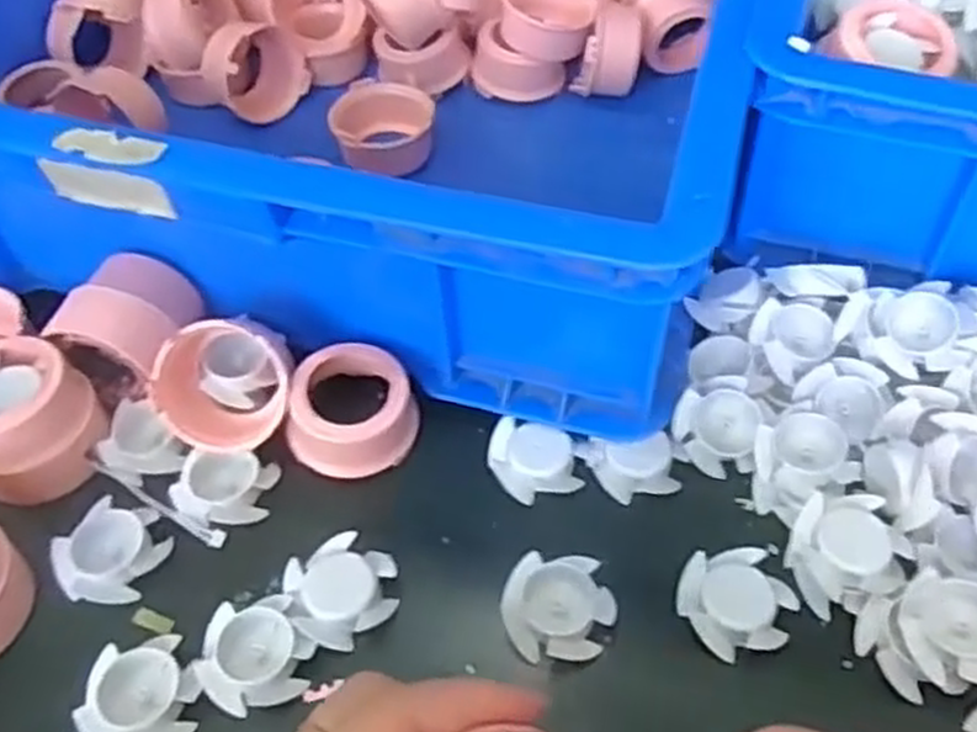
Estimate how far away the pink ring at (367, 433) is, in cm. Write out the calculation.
Edge pixels: (351, 342), (351, 480)
Physical span: about 5.8 cm
Span in the image = 480 - 342 = 138 px
Focal length: about 960 px
Depth = focal length * physical span / span in the image = 960 * 5.8 / 138 = 40.3 cm
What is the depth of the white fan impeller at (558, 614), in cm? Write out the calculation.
Edge pixels: (499, 607), (617, 607)
Physical span: about 4.4 cm
Span in the image = 617 - 499 = 118 px
Depth = focal length * physical span / span in the image = 960 * 4.4 / 118 = 35.8 cm
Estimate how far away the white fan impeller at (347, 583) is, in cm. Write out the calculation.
Edge pixels: (340, 533), (339, 651)
Physical span: about 4.4 cm
Span in the image = sqrt((340 - 339)^2 + (651 - 533)^2) = 118 px
Depth = focal length * physical span / span in the image = 960 * 4.4 / 118 = 35.8 cm
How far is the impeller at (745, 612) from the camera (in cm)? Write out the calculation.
Edge pixels: (675, 605), (799, 605)
Physical span: about 4.6 cm
Span in the image = 799 - 675 = 124 px
Depth = focal length * physical span / span in the image = 960 * 4.6 / 124 = 35.6 cm
